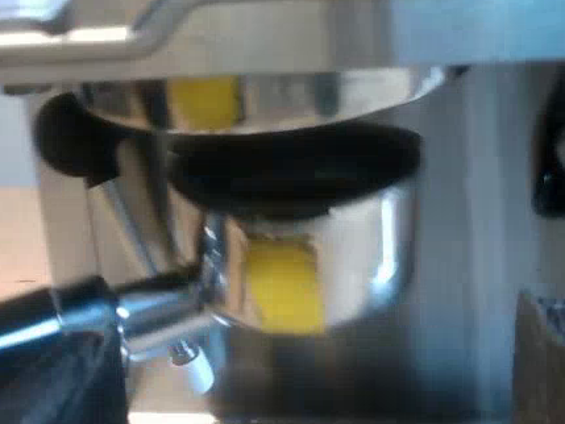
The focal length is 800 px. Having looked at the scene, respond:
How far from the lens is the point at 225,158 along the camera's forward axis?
0.653 ft

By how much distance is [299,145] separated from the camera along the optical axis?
7.68 inches

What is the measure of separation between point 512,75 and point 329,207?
9.4 cm

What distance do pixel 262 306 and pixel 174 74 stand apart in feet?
0.232

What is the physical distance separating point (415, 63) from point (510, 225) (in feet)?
0.477

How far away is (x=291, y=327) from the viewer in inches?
7.44

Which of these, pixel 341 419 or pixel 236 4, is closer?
pixel 236 4

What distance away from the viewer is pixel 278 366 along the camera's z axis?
0.299m

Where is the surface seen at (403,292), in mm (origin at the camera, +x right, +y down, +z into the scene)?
(42, 28, 278)

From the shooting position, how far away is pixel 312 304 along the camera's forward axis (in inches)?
7.33

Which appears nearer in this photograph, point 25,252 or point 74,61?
point 74,61

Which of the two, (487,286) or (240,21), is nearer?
(240,21)

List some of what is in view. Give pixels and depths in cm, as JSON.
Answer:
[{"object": "black spout", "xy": [559, 194], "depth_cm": 17.8}]

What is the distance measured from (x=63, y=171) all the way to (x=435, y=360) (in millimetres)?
143

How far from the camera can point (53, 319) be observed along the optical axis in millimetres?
189

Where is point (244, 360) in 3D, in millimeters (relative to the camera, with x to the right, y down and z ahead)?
(-14, 55, 300)

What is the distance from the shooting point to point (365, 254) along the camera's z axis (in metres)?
0.186

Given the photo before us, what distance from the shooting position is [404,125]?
251 millimetres
